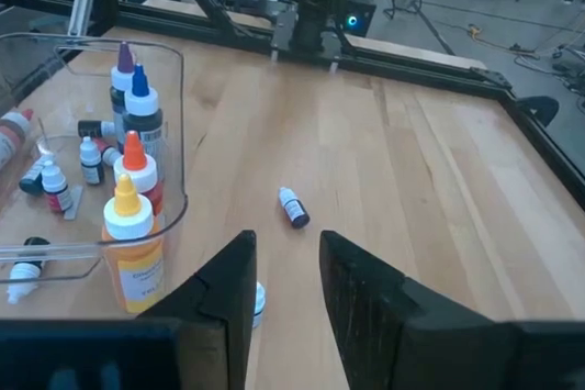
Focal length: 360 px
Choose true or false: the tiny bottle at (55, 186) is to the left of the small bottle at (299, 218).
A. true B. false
A
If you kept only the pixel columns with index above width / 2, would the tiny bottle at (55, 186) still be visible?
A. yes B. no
B
